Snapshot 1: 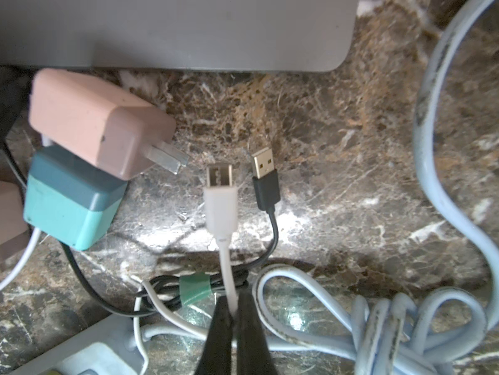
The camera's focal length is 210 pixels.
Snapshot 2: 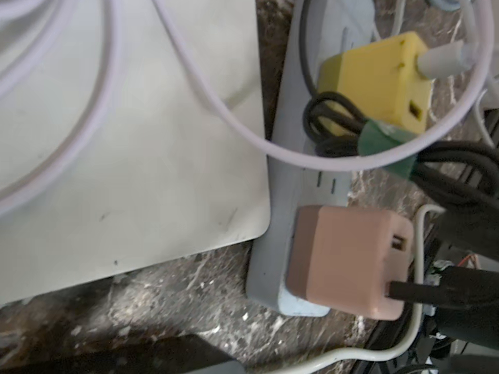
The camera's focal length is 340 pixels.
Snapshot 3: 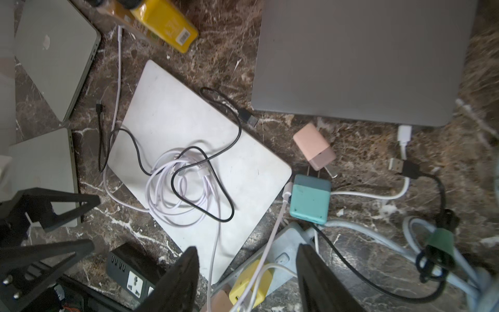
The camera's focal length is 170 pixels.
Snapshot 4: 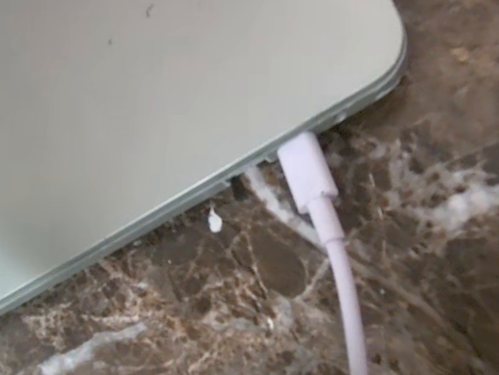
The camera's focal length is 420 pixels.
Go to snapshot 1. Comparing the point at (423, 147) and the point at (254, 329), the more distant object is the point at (423, 147).
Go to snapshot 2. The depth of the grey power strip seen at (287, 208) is 0.175 m.
